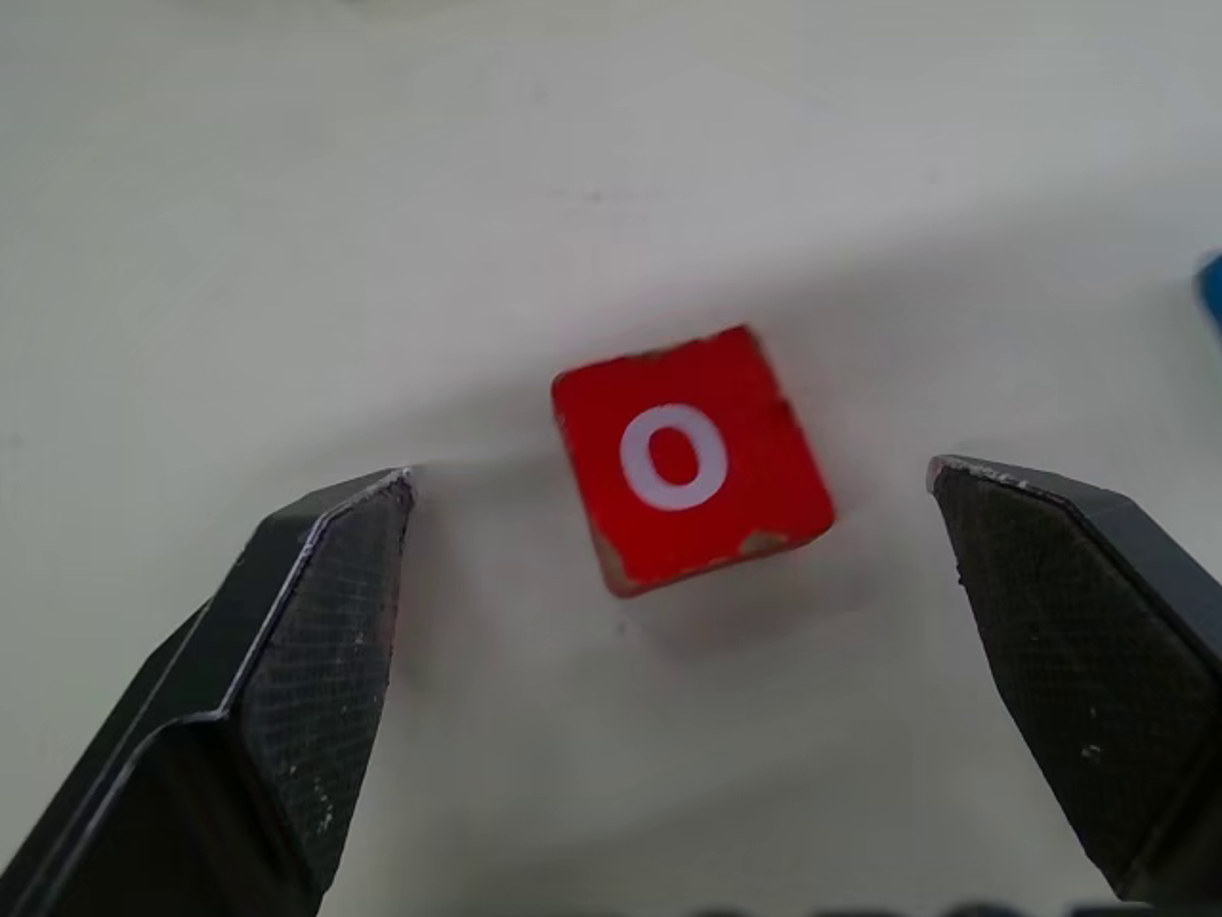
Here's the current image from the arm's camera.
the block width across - 0.030 m
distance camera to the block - 0.097 m
